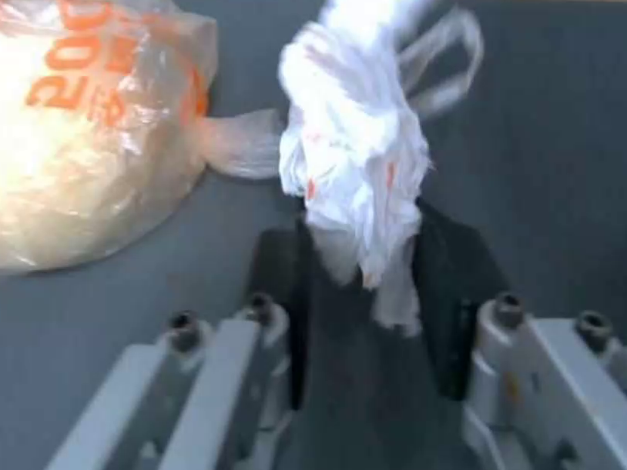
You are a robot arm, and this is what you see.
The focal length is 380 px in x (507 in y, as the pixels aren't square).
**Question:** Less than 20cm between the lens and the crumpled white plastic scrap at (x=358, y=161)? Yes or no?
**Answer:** Yes

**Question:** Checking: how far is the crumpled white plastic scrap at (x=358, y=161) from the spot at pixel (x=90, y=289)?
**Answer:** Looks like 9.9cm.

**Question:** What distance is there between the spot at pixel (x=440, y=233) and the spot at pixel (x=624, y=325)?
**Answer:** My estimate is 6.3cm.

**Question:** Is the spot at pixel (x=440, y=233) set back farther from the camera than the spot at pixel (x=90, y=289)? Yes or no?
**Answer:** No

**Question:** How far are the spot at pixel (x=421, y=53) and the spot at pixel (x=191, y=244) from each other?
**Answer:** I'd say 10.7cm.

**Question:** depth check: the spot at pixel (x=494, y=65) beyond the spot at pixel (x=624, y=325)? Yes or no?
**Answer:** Yes

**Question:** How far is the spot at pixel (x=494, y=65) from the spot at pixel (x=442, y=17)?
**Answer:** Roughly 2.9cm in a straight line.

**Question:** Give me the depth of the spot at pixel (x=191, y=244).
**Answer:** Close to 13.5cm.

